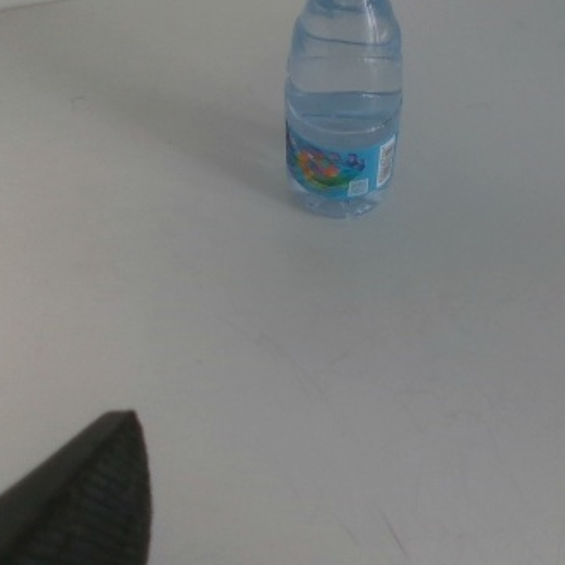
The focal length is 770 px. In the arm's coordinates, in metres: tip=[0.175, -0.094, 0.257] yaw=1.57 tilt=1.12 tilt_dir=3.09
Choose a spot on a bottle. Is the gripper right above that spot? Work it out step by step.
Bottle: at (344, 118)
Going straight down, the gripper lands: below the image
Offset right in the image ≈ -0.001 m
Offset up in the image ≈ 0.274 m
Image right, in the arm's axes = (cos(yaw), sin(yaw)) = (cos(1.57), sin(1.57)) = (0.001, 1.000)
Image up, in the arm's axes = (-sin(yaw), cos(yaw)) = (-1.000, 0.001)
Move = offset right × image right + offset up × image up = -0.001 × (0.001, 1.000) + 0.274 × (-1.000, 0.001) = (-0.274, -0.001) m
Target = tip + move = (0.175, -0.094) + (-0.274, -0.001) = (-0.099, -0.095) m
Length of the move = √((-0.274)² + (-0.001)²) = 0.274 m
Lined up (within 0.02 m)? 0.274 ≥ 0.02, so no
